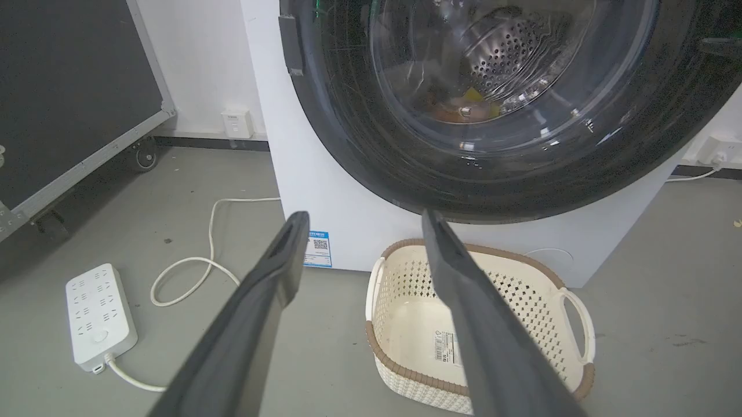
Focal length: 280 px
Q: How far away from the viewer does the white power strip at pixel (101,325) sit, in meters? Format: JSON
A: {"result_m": 0.514}
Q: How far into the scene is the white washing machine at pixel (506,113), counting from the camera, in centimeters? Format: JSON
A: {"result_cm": 40.0}
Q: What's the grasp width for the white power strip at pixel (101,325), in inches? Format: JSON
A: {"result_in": 4.3}
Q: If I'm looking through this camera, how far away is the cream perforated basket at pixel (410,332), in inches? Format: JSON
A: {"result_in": 21.0}
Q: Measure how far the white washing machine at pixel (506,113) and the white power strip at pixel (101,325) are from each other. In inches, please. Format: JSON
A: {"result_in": 31.6}
